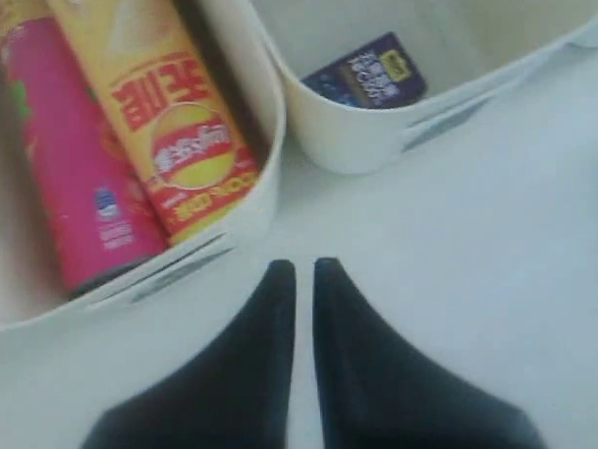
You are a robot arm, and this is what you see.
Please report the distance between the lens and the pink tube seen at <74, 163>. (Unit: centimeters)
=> 28.0
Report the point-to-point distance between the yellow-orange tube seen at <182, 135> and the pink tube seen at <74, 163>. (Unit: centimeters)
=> 6.9
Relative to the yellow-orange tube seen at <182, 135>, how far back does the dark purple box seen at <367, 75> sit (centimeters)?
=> 5.9
